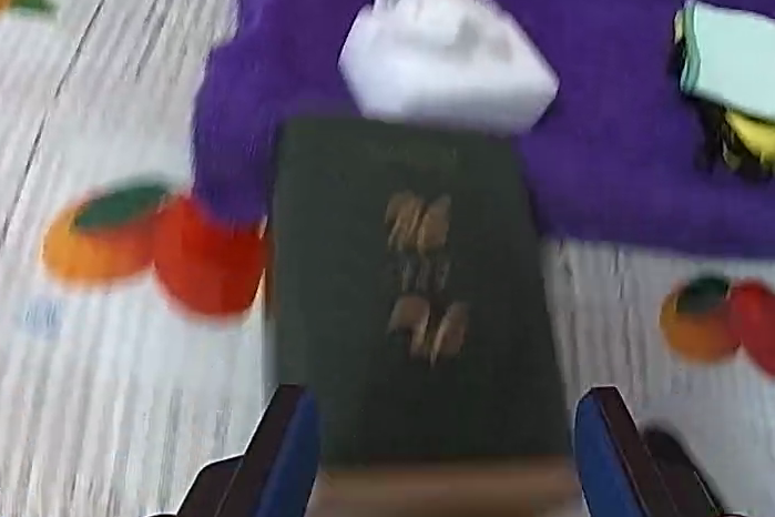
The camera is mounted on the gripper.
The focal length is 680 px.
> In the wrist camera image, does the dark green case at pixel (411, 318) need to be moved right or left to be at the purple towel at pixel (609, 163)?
right
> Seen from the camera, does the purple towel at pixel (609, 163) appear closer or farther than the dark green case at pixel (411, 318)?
farther
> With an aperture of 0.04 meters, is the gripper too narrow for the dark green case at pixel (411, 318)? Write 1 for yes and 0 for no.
1
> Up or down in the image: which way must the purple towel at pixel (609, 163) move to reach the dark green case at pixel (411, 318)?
down
